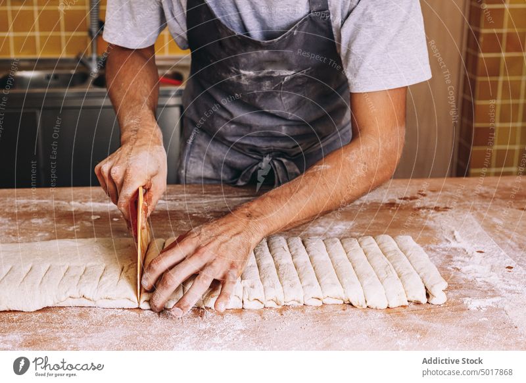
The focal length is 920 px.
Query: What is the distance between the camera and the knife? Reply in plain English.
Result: That's 1.28 m.
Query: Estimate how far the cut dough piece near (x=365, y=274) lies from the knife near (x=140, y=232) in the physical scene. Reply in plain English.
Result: Straight line: 0.32 m.
